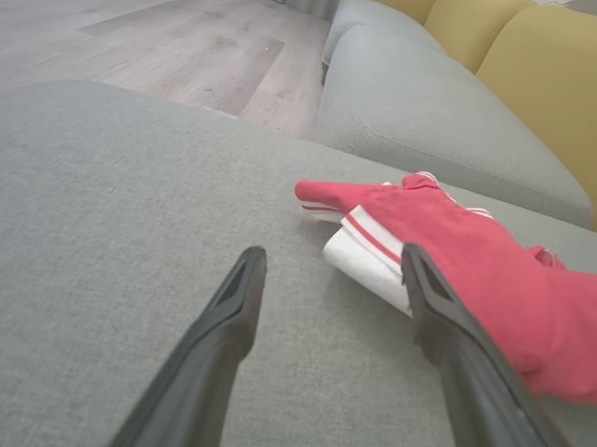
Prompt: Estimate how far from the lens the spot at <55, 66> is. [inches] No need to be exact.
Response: 45 in

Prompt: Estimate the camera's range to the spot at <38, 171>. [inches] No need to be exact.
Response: 10 in

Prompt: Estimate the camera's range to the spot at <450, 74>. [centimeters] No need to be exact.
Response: 104 cm

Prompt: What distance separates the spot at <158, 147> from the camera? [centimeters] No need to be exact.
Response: 31 cm

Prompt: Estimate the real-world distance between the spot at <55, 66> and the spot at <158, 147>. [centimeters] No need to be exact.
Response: 114 cm

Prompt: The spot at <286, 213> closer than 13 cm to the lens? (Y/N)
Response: N

